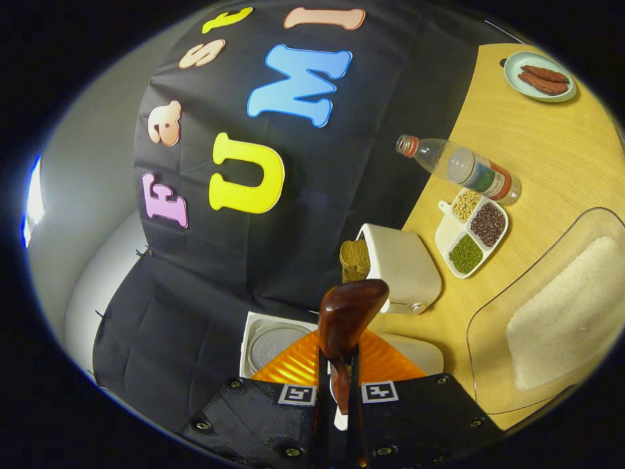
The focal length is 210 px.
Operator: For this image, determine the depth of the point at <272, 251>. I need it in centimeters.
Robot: That's 91.2 centimeters.
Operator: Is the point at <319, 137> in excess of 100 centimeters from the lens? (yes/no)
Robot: no
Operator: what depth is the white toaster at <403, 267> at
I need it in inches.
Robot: The camera is 15.0 inches from the white toaster at <403, 267>.
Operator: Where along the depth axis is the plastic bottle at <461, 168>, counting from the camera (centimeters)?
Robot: Depth: 21.3 centimeters.
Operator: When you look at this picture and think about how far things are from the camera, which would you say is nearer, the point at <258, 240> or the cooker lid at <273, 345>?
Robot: Pretty sure it's the cooker lid at <273, 345>.
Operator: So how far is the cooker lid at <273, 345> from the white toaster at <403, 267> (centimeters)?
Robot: About 38.7 centimeters apart.
